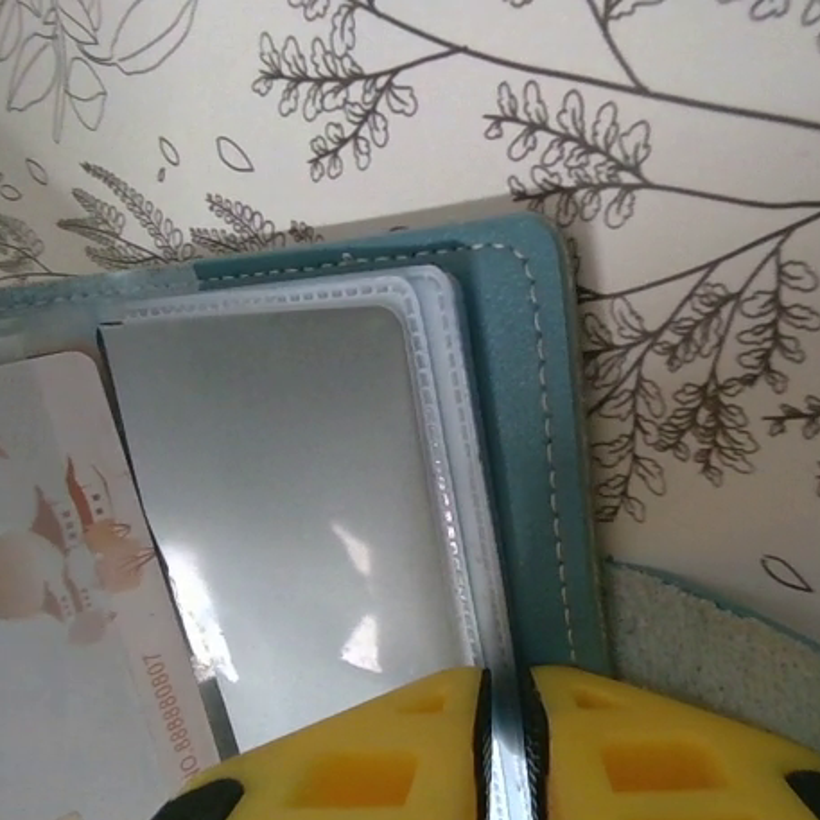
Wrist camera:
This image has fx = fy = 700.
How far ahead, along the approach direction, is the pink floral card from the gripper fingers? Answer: About 0.016 m
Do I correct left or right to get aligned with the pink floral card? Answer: Left
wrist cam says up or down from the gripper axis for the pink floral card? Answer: Down
